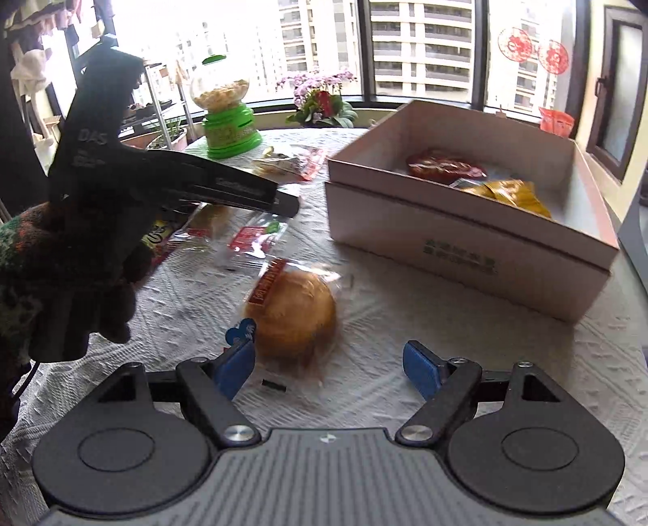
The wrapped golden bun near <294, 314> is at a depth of 0.143 m.
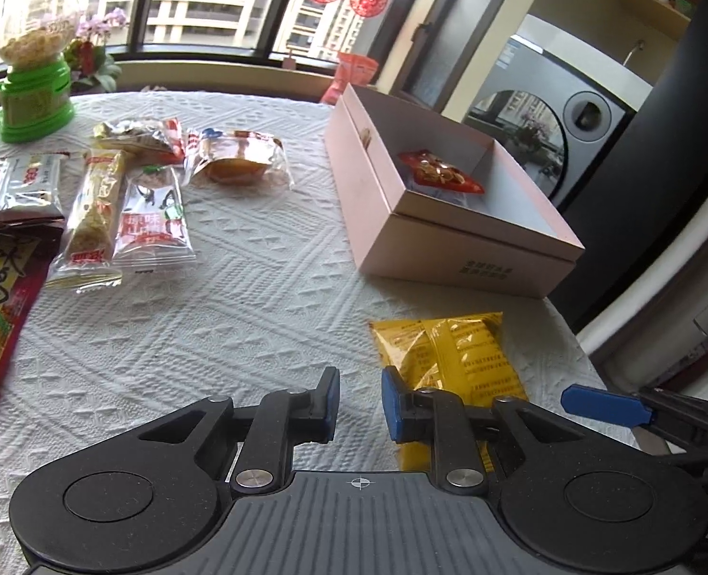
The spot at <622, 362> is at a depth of 1.079 m.
